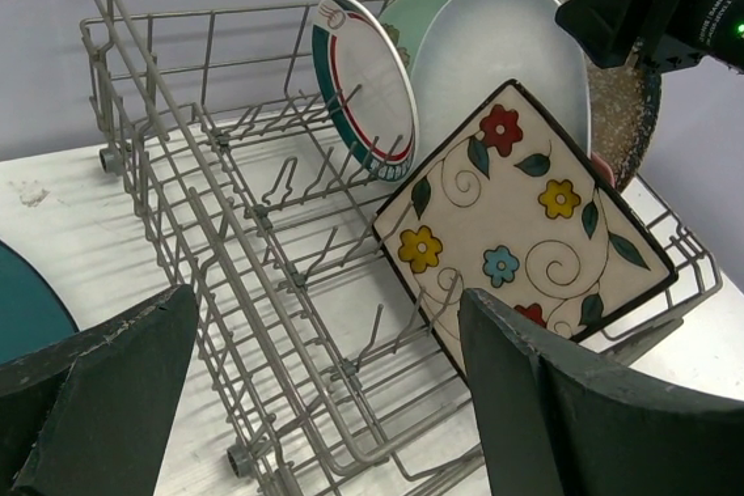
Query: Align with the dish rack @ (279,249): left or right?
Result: left
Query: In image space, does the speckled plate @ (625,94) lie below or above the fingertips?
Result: above
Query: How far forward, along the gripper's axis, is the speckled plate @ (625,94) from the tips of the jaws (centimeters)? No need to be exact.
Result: ~32 cm
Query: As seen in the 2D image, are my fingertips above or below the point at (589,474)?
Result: above
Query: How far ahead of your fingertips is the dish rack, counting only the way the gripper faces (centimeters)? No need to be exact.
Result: ~25 cm
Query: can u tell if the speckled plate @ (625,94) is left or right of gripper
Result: right
